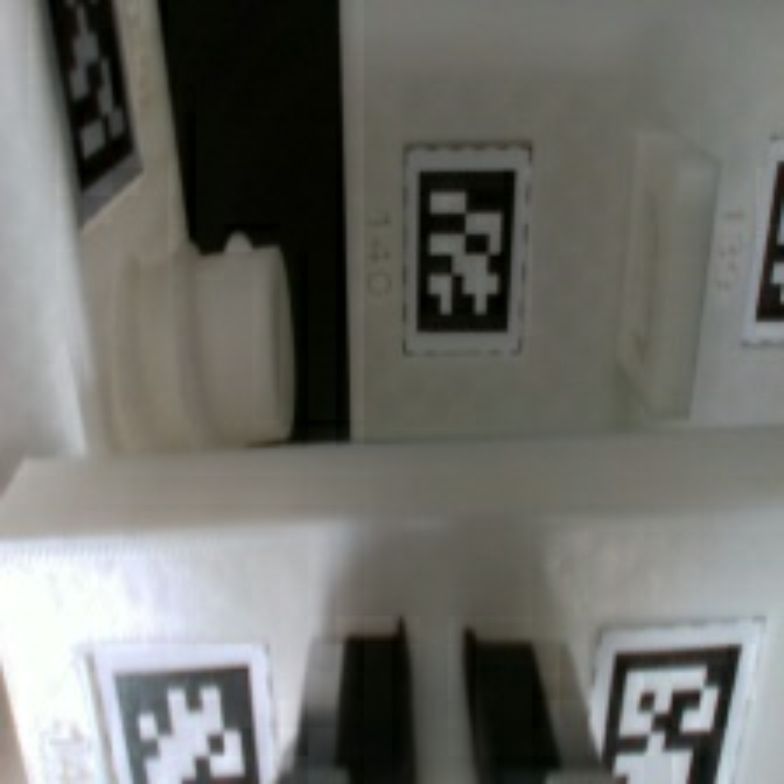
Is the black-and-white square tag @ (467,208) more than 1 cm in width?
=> yes
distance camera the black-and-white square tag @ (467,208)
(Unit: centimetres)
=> 11.3
